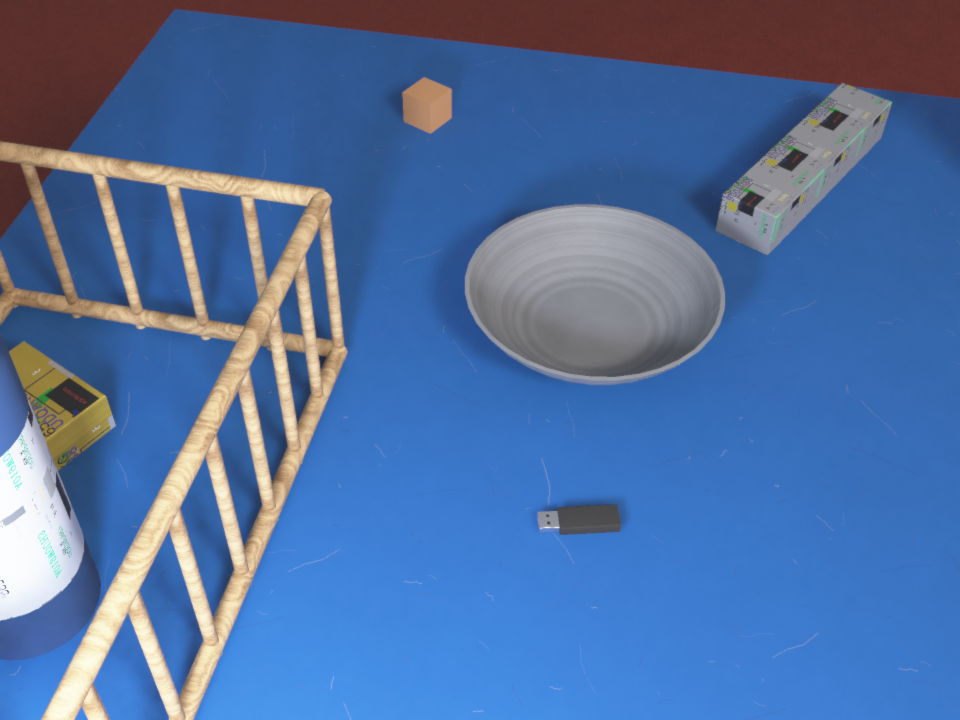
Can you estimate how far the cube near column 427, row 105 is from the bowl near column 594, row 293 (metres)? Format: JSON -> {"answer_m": 0.236}
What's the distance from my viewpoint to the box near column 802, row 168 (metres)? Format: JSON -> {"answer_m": 0.868}
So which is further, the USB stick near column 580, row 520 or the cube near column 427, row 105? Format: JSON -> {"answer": "cube"}
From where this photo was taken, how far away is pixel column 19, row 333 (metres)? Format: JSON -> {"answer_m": 0.789}
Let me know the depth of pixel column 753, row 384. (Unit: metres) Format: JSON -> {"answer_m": 0.762}
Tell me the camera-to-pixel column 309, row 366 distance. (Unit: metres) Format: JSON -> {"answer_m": 0.712}
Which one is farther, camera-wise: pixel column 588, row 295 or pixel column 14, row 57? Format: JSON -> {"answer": "pixel column 14, row 57"}
